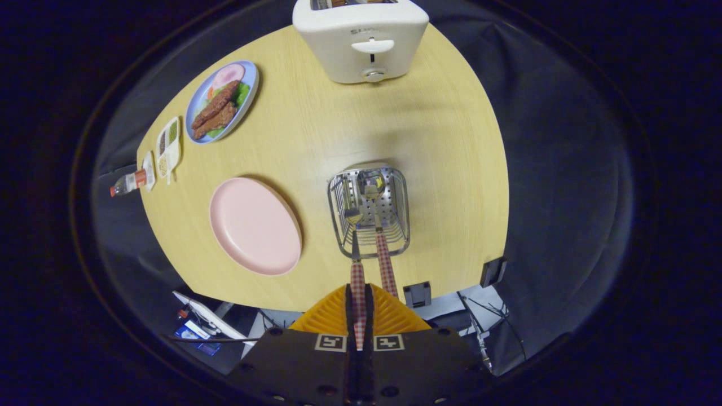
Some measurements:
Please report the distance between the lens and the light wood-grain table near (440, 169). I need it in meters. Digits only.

0.249

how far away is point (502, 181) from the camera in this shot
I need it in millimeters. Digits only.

247

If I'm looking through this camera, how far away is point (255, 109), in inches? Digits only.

8.7

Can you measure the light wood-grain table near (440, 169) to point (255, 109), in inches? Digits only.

12.8

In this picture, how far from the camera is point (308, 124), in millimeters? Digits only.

236

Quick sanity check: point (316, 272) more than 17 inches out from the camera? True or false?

false

